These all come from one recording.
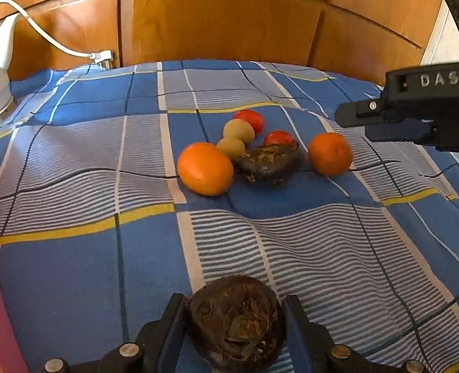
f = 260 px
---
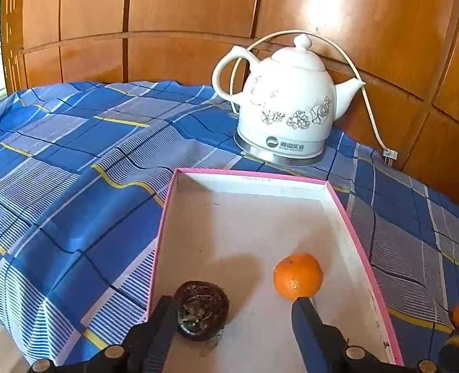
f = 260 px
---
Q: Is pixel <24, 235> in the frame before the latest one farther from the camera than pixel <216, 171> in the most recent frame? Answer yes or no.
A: no
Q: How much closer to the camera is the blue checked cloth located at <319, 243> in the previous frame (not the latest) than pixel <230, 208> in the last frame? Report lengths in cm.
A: 13.0cm
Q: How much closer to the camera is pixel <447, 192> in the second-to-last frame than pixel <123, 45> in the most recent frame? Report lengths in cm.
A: 39.1cm
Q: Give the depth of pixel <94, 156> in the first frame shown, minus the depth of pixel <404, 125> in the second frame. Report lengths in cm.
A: -24.4cm
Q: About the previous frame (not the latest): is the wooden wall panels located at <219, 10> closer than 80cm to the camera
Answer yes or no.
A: yes
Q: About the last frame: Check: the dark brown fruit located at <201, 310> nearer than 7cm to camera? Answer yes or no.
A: no
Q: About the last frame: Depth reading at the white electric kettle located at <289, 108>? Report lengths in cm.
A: 33.8cm
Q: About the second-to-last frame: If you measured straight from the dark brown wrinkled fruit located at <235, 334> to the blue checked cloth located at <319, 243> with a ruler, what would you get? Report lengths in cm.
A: 8.8cm
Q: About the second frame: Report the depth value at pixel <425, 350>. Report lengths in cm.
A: 15.9cm
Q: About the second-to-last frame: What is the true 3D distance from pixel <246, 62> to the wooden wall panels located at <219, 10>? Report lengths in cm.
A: 11.9cm
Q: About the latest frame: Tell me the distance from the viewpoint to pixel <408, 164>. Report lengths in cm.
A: 46.9cm
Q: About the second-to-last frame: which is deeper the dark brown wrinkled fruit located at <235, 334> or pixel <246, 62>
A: pixel <246, 62>
